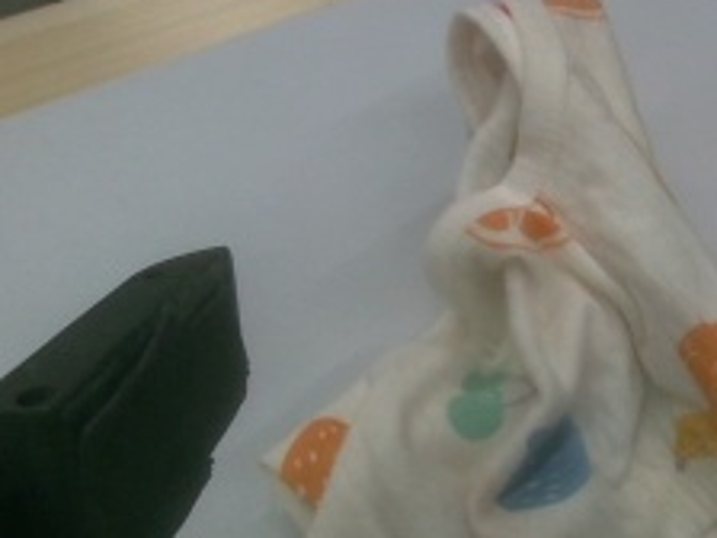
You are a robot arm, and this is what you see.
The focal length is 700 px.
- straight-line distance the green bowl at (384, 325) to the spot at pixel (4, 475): Green bowl not found.
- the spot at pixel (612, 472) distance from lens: 14.4 centimetres.
